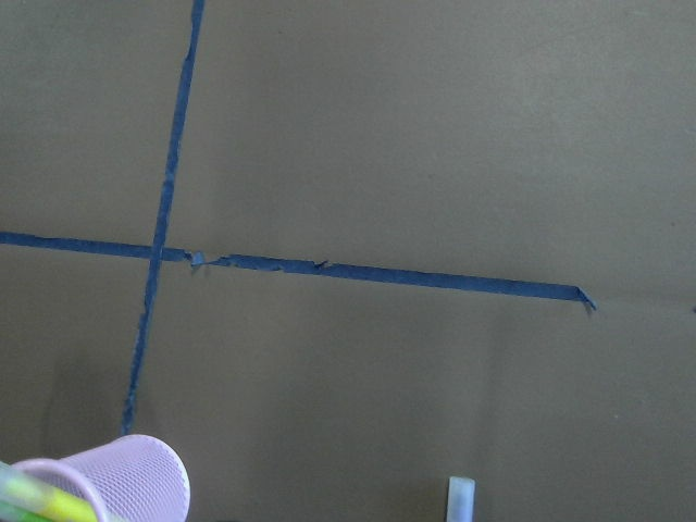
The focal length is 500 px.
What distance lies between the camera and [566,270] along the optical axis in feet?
1.114

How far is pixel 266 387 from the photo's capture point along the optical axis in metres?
0.360

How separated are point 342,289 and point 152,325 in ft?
0.484

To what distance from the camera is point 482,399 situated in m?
0.335

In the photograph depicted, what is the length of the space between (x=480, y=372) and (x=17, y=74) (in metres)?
0.457

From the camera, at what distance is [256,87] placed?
0.398 meters

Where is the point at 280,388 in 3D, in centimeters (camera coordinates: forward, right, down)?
(35.8, -4.9, 9.2)

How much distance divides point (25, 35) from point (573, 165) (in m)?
0.472

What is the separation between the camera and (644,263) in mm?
332

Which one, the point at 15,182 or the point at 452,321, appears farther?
the point at 15,182

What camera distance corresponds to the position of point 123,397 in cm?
37.6

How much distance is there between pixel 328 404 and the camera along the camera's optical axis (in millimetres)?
351

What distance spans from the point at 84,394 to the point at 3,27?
1.102ft

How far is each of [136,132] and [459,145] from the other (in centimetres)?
25.8

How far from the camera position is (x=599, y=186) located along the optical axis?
0.344 metres

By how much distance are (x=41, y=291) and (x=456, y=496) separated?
0.347m

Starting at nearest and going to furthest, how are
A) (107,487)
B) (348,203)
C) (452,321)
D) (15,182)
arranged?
(107,487), (452,321), (348,203), (15,182)

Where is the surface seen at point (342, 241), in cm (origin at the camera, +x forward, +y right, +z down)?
(36.7, -0.5, -1.3)

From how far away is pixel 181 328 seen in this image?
1.236 feet

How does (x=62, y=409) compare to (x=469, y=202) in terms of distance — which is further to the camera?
(x=62, y=409)

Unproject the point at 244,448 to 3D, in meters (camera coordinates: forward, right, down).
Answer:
(0.356, -0.074, 0.134)

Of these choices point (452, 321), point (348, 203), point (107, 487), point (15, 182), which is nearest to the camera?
point (107, 487)

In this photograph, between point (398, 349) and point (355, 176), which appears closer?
point (398, 349)
